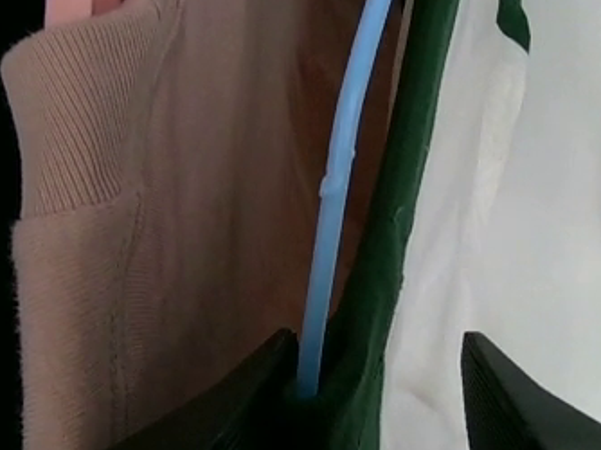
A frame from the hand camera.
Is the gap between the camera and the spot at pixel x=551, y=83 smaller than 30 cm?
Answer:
No.
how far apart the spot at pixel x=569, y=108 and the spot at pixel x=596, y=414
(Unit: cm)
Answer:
24.3 cm.
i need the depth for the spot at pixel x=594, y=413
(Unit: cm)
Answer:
49.6 cm.
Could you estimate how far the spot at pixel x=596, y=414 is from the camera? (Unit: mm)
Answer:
496 mm.
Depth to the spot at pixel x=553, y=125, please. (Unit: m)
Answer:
0.549 m.
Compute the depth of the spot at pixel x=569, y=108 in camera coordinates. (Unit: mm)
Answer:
552 mm.
